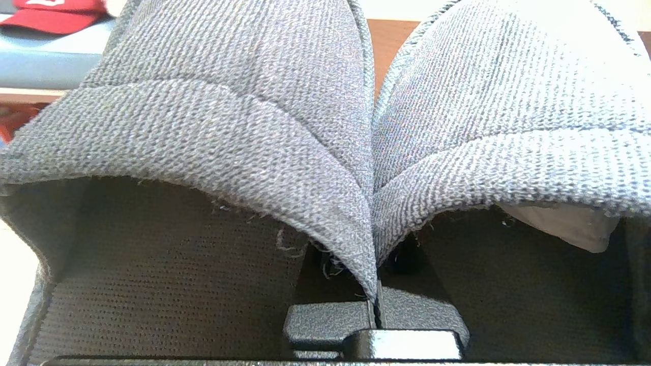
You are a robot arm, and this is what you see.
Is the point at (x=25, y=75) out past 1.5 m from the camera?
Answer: no
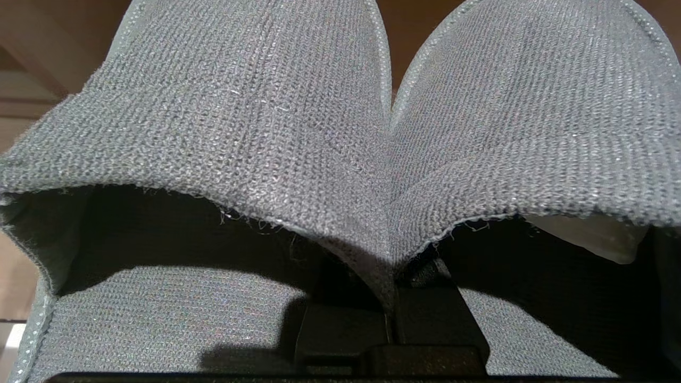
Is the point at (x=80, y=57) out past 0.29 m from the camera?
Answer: yes
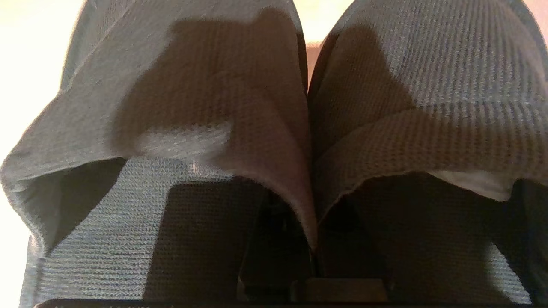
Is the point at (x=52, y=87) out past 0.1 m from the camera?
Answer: yes
